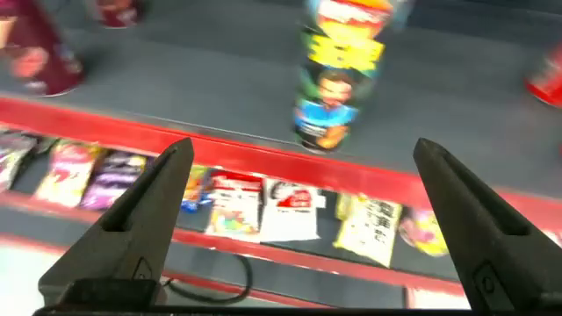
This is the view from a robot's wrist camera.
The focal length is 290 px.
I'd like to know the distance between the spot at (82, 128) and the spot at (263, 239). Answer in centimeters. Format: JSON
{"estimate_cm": 45}

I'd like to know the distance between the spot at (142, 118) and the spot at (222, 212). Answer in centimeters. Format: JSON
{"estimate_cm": 40}

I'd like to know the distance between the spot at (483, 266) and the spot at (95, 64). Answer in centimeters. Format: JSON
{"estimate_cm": 46}

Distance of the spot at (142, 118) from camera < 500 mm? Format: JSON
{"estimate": true}

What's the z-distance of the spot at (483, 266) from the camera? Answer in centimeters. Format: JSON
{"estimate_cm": 8}

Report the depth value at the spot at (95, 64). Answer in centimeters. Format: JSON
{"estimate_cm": 39}

